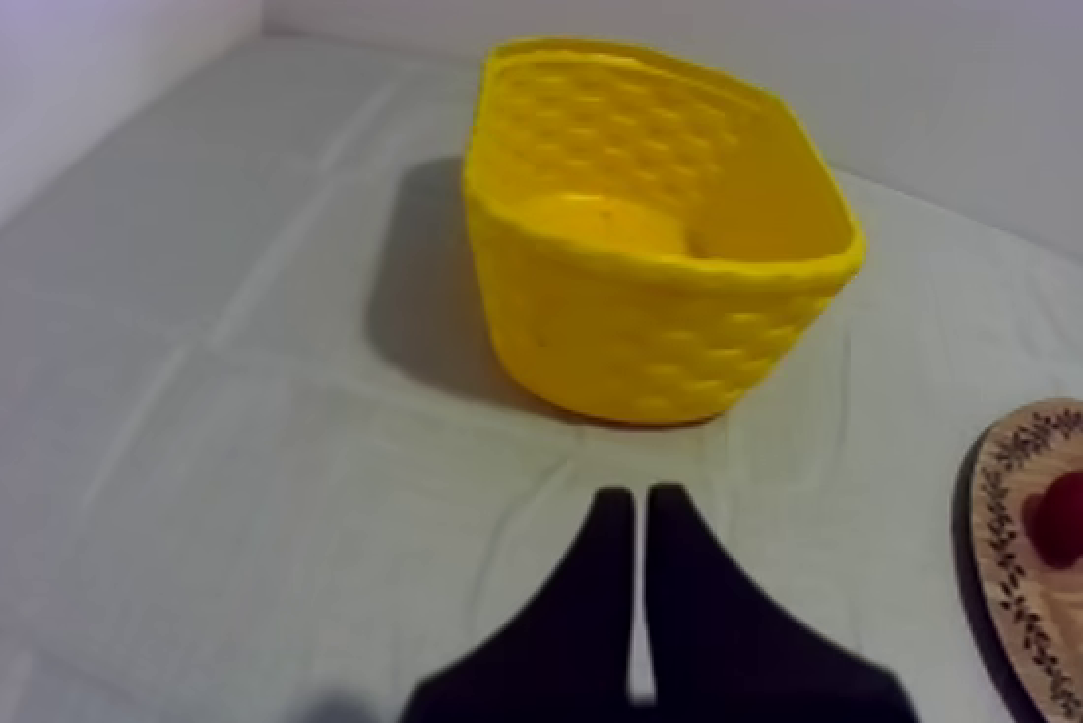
how far is the yellow basket seen at x=682, y=300 from the round wooden board seen at x=1064, y=611 in real life
1. 89 mm
2. 488 mm
3. 157 mm
4. 277 mm
4. 277 mm
I need the width of the yellow basket.
1. 174 mm
2. 38 mm
3. 63 mm
4. 105 mm
1. 174 mm
